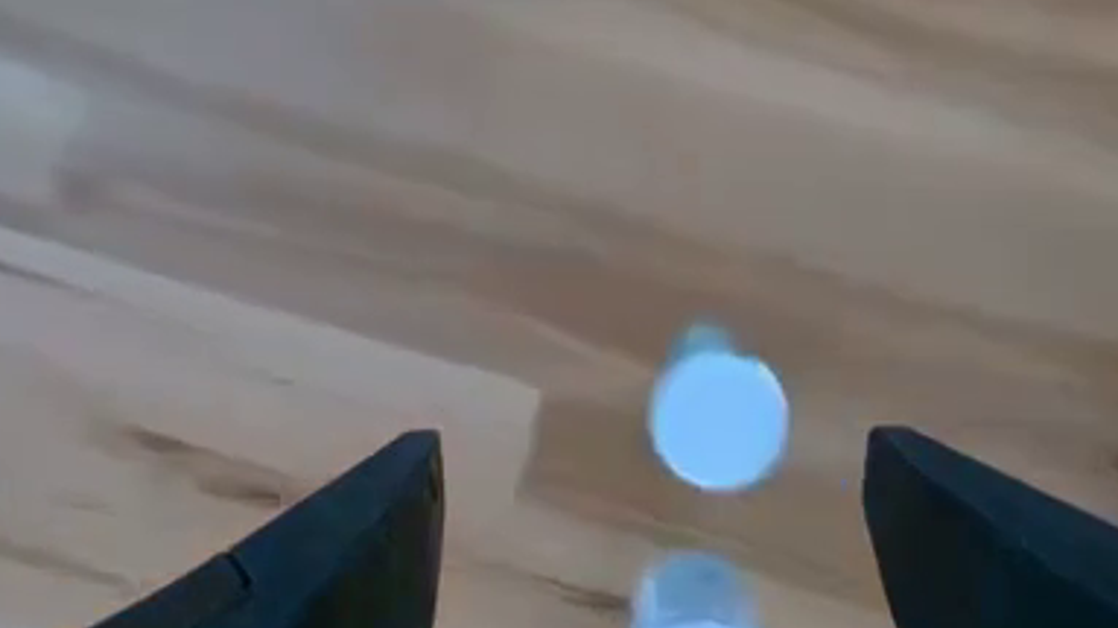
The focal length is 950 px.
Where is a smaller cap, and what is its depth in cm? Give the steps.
Position in the image: (719, 401)
Opposite edges: (718, 351), (718, 489)
Apparent size = 489 − 351 = 138 px
Real size ≈ 2.7 cm
Distance = focal length × real size ÷ apparent size = 950 × 2.7 ÷ 138 = 18.6 cm
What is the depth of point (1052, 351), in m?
0.241
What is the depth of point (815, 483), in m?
0.250
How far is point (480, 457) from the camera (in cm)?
25.7
